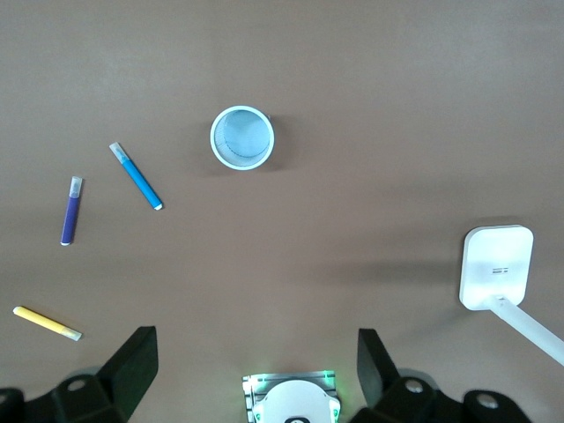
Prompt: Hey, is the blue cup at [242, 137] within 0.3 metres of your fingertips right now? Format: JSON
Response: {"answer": false}

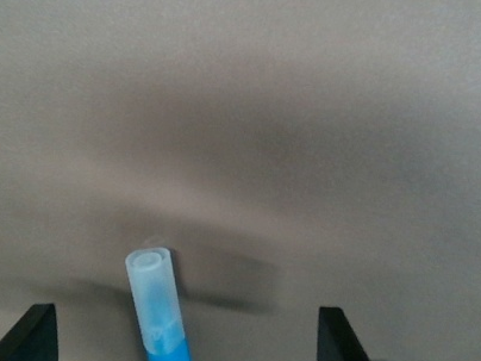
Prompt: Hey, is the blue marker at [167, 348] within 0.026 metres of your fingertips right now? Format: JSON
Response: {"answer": true}

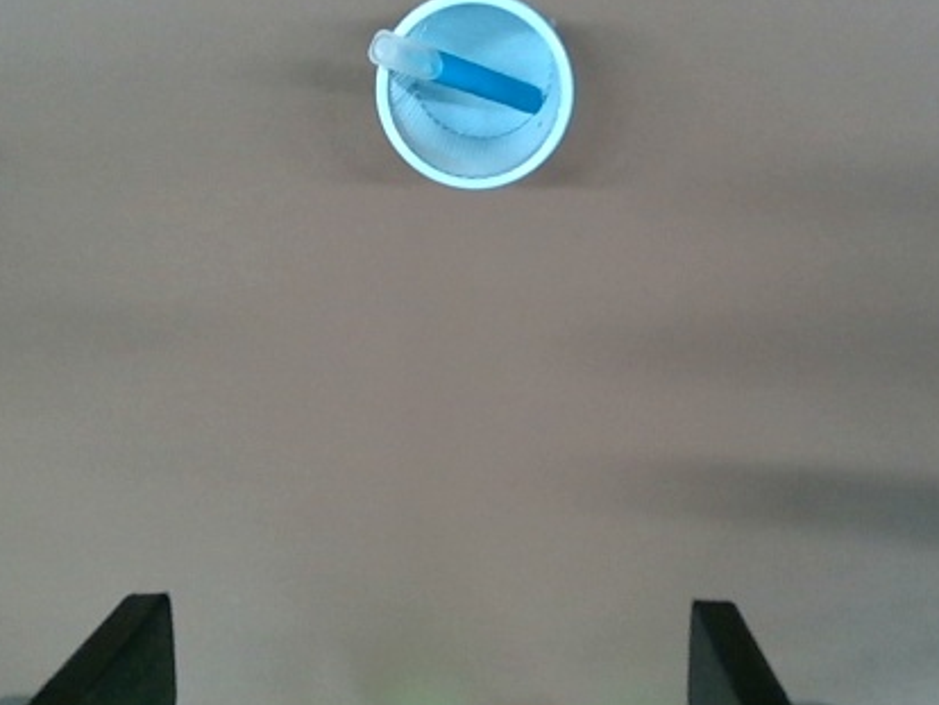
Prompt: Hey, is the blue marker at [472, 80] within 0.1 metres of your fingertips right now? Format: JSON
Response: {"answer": false}

